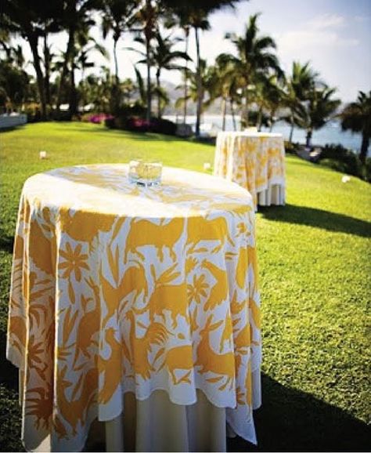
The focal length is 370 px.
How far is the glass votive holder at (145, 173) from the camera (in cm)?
169.5
